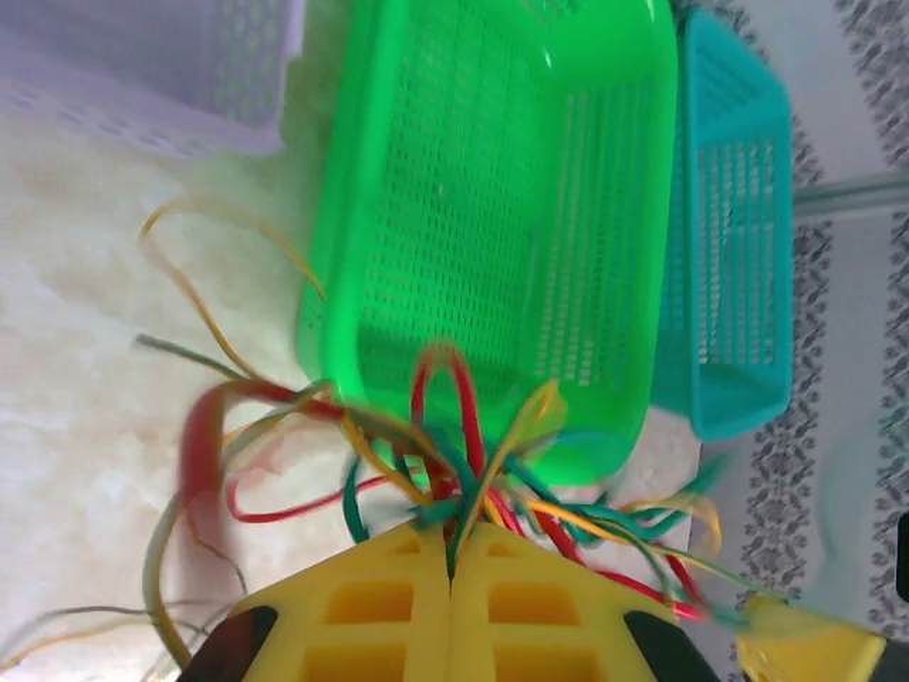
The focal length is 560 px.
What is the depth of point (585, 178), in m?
0.443
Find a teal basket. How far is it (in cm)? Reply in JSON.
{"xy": [725, 344], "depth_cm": 64.4}
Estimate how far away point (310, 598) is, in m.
0.066
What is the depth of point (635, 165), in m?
0.423
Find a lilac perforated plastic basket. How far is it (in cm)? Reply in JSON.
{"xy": [172, 77], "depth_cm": 26.6}
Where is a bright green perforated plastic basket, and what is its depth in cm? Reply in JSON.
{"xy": [493, 209], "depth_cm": 42.2}
